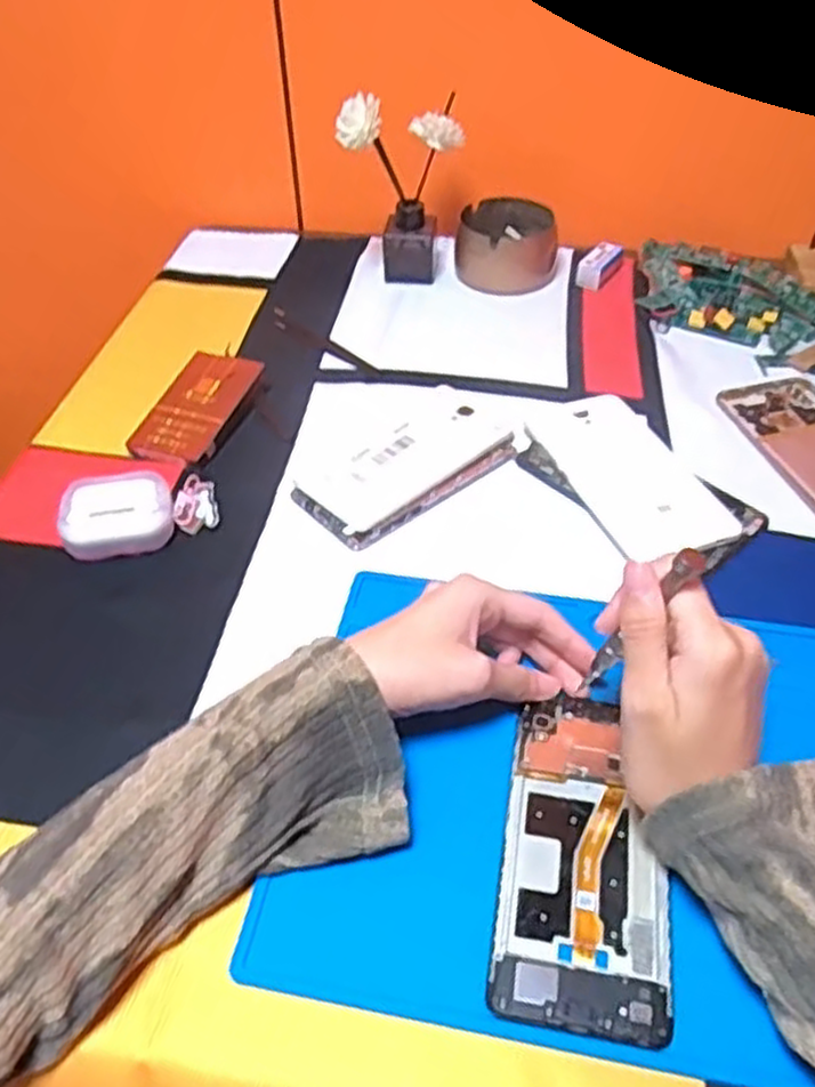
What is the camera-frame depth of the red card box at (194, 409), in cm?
60.8
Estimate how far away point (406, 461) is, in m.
0.564
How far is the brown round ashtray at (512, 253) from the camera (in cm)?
74.7
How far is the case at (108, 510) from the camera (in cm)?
53.0
